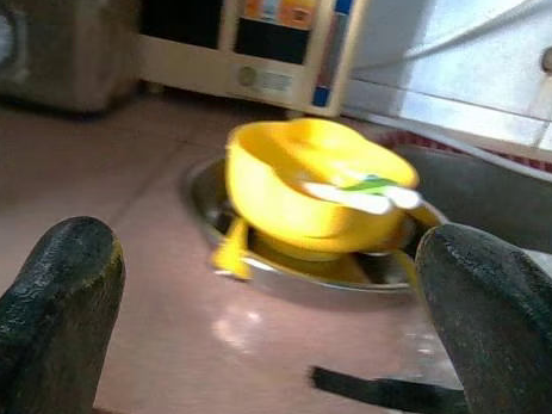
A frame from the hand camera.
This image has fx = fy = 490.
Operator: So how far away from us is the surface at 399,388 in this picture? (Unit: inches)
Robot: 8 in
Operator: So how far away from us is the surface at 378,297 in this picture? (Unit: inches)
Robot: 9 in
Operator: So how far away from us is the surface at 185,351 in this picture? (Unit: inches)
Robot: 8 in
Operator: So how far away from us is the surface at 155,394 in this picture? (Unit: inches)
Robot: 7 in
